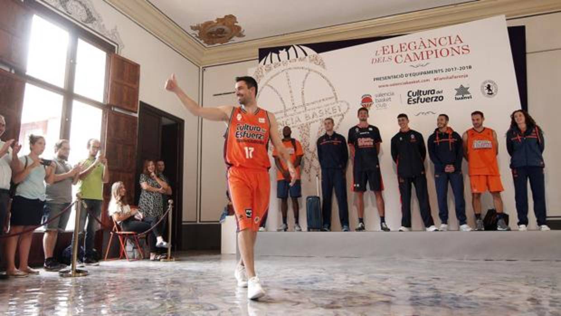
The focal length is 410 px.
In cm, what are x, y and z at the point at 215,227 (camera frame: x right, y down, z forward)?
(-124, 133, 793)

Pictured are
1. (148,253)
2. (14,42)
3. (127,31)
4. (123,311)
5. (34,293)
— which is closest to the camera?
(123,311)

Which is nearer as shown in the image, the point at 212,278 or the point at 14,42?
the point at 212,278

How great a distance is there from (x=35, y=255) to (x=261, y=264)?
8.53 feet

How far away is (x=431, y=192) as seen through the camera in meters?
6.22

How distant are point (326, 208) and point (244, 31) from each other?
376cm

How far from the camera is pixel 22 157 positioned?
3.78m

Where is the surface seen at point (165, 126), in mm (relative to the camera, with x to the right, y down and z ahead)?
(-2213, -607, 7984)

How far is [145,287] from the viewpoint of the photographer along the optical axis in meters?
2.77

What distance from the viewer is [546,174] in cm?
624

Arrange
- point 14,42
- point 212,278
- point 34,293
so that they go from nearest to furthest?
point 34,293, point 212,278, point 14,42

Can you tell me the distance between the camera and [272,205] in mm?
6969

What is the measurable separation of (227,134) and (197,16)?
17.1 ft

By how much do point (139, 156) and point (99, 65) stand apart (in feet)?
4.97

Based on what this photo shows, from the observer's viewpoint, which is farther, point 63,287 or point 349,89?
point 349,89

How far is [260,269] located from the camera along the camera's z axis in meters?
3.92

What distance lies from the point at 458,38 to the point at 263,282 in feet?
16.4

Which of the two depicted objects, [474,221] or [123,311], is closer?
[123,311]

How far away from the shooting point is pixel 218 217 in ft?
26.1

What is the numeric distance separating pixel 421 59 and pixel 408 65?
213 mm

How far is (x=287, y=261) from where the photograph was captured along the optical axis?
15.9 feet

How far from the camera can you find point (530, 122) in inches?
201

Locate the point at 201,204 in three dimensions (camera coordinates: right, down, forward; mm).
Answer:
(-1550, 905, 8078)
